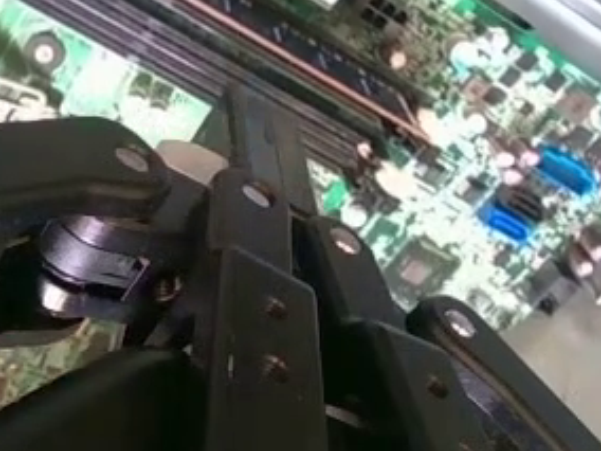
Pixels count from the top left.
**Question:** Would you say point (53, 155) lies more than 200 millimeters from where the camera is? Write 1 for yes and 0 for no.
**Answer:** 0

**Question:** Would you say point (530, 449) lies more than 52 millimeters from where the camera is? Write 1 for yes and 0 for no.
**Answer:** 1

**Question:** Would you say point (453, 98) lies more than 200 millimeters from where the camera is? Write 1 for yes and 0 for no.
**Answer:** 1

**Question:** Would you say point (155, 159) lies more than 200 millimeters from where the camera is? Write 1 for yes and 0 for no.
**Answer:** 0

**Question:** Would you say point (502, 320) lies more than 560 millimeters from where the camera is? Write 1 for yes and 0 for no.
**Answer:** 0

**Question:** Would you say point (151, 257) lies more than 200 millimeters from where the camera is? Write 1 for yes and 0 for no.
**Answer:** 0

